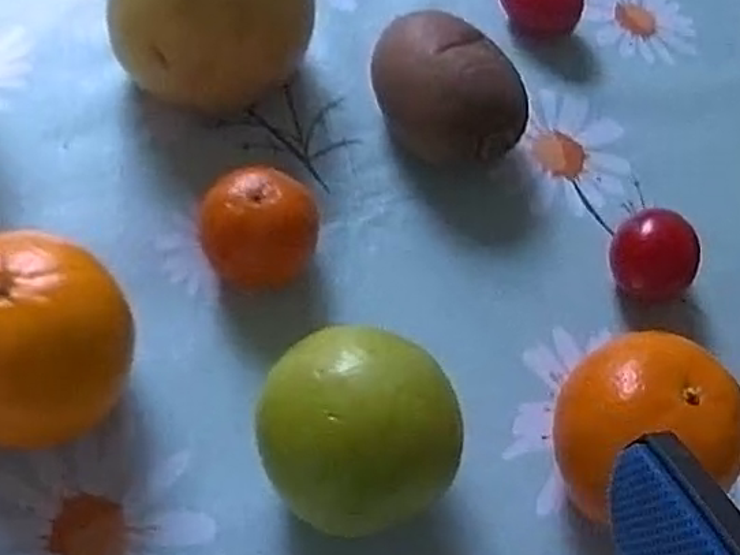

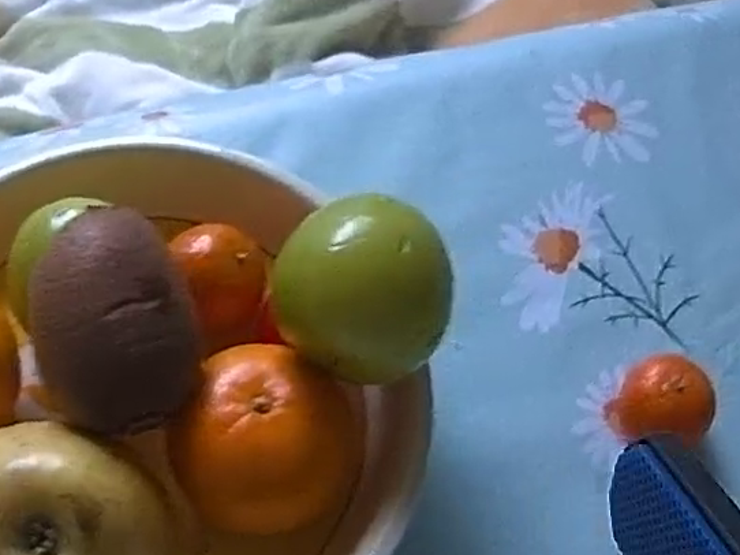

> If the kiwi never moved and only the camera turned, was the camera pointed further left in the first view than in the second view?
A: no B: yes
B: yes
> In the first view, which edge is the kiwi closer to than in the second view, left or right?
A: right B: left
A: right
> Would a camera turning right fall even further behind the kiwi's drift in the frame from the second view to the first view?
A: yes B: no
B: no
